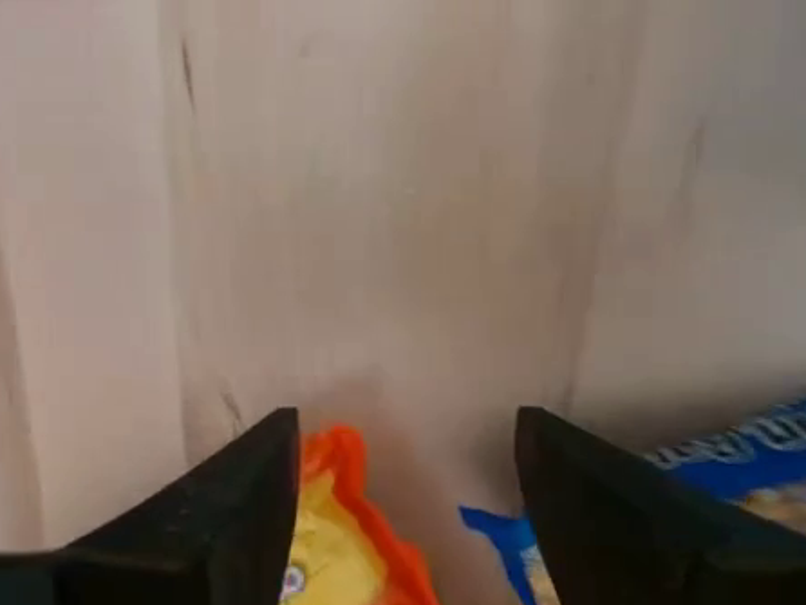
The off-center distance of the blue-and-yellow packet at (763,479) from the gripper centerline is 3 inches right.
